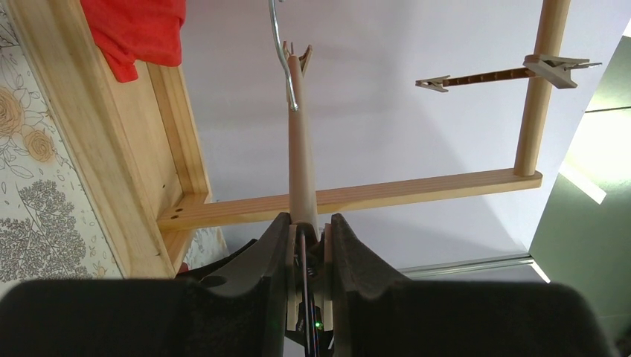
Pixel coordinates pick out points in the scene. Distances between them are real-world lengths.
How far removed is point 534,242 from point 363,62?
84.6cm

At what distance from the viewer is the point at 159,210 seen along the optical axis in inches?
18.57

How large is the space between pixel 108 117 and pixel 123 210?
9.8 cm

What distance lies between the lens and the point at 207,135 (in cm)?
70.0

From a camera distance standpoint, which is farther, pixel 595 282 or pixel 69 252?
pixel 595 282

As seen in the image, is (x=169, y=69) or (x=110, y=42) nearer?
(x=110, y=42)

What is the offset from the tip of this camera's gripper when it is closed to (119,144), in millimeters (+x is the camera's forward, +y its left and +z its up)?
(157, 188, 55)

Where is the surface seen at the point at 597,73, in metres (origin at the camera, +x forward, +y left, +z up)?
(0.696, -0.616, 0.237)

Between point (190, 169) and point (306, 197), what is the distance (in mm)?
462

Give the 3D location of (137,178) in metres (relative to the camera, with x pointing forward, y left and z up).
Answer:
(0.329, 0.185, 0.003)

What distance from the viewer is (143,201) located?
0.34 metres

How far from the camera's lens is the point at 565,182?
1.09m

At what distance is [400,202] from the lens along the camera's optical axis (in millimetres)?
467

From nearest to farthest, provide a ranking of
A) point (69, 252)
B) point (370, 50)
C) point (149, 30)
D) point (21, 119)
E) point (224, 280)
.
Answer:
point (224, 280)
point (21, 119)
point (69, 252)
point (149, 30)
point (370, 50)

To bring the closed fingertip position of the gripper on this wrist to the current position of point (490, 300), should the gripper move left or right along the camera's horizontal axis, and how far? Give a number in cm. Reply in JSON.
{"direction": "right", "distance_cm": 2.1}

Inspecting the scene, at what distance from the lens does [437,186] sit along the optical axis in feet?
1.57

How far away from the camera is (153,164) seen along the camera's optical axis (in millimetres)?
471

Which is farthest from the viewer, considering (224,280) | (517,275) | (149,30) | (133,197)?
(517,275)

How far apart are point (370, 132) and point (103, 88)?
1.776 ft

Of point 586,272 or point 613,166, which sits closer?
point 613,166

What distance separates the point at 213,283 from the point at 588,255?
1.70m

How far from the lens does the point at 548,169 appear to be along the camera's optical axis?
0.84 m

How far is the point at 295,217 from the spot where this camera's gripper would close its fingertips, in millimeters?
11

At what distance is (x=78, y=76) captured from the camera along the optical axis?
0.915 ft

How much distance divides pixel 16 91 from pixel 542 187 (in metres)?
1.07

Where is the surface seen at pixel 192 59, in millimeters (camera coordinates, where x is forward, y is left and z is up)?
(602, 235, 231)

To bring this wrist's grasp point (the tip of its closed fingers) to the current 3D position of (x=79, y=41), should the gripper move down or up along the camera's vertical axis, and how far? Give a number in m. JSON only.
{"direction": "up", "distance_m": 0.138}
